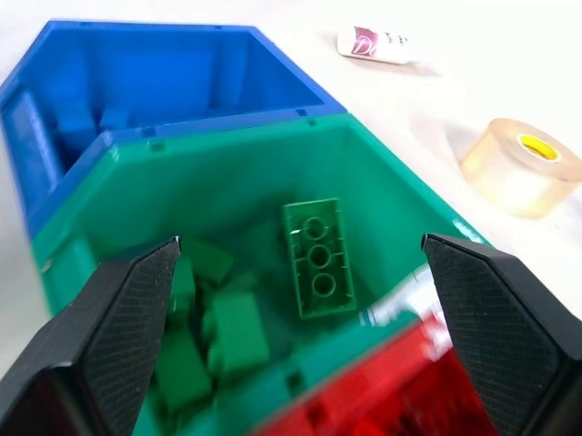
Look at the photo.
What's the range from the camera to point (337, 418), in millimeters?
113 millimeters
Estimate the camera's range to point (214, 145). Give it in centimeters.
16.9 centimeters
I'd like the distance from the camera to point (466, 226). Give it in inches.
6.9 inches
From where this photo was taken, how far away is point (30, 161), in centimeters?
17.9 centimeters
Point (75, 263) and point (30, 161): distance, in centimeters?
7.6 centimeters
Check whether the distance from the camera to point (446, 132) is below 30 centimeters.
no
